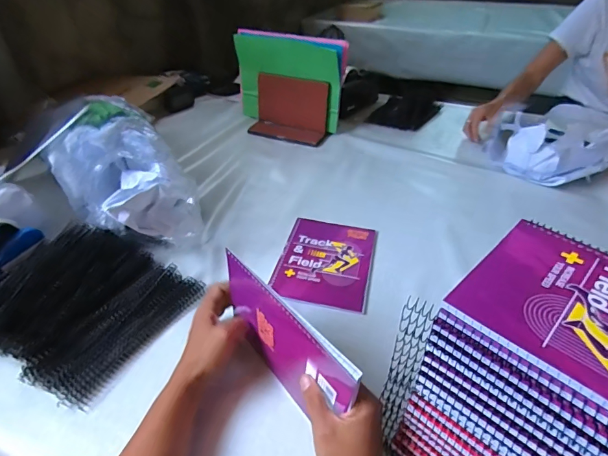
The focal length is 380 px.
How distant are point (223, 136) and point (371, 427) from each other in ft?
2.673

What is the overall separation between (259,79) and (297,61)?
0.125 meters

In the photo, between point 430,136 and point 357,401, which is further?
point 430,136

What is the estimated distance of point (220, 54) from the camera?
1.756m

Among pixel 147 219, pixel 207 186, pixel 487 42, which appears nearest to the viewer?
pixel 147 219

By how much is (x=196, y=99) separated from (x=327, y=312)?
93.8 centimetres

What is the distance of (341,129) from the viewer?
1.032 m

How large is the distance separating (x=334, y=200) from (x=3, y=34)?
921mm

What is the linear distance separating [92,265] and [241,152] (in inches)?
18.73

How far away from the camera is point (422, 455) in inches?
13.74

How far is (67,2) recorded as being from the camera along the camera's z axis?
1.019 m

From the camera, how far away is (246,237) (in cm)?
69.5

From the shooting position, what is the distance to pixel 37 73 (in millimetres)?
1053

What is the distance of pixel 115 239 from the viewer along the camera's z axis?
59.7 cm

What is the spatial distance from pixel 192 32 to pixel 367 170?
3.744 feet

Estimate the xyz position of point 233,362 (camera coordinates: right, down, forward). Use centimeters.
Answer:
(-8.5, 16.1, 45.8)

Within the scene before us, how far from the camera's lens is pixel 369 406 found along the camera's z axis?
1.099 feet

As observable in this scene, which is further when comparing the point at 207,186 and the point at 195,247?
the point at 207,186

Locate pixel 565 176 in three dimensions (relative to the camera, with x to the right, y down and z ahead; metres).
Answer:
(0.541, -0.107, 0.791)

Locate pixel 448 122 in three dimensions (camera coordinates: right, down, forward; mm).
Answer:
(402, -296, 1066)

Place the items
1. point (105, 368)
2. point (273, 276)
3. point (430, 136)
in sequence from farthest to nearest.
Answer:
1. point (430, 136)
2. point (273, 276)
3. point (105, 368)

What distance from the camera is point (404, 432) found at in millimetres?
359

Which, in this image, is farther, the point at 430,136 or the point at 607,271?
the point at 430,136
